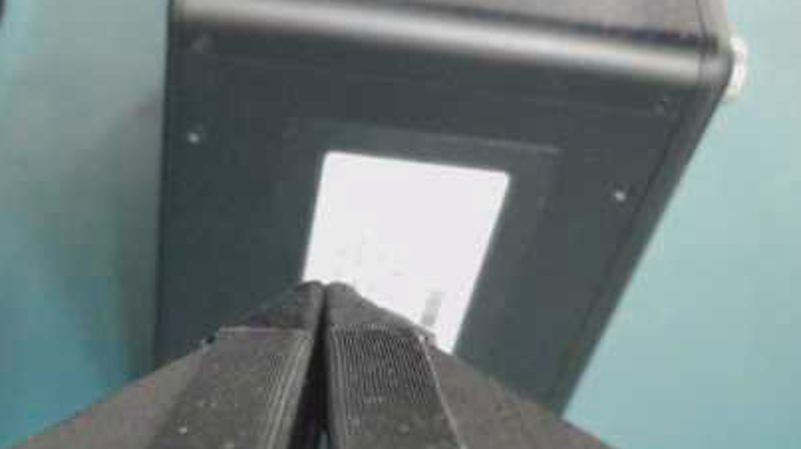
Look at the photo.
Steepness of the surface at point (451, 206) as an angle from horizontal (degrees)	89
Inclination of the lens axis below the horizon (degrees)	48
